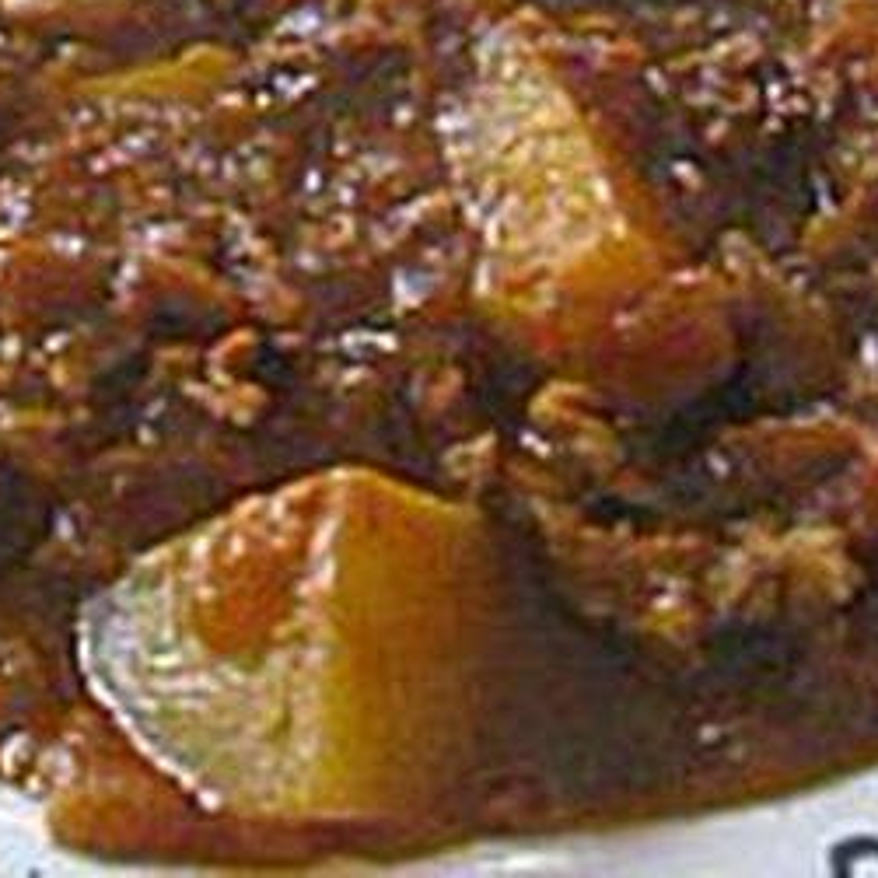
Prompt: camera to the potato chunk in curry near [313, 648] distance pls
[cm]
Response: Approximately 44.3 cm.

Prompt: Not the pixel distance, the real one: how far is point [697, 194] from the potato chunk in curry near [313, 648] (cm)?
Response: Approximately 6.2 cm.

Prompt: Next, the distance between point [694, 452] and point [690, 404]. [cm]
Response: Approximately 0.4 cm.

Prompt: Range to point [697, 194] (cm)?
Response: Approximately 48.4 cm.

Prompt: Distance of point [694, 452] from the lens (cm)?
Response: Approximately 46.3 cm.

